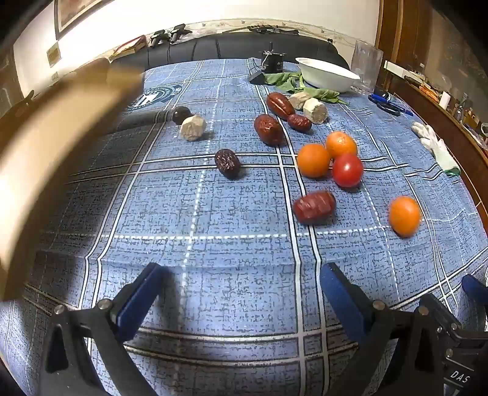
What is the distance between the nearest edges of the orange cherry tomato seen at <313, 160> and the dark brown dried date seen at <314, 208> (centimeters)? 3.0
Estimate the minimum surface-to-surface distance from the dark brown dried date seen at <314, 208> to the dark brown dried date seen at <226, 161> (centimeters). 5.1
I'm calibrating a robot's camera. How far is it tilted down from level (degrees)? 52
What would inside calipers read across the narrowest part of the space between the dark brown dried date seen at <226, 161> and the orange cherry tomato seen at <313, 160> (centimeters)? 4.9
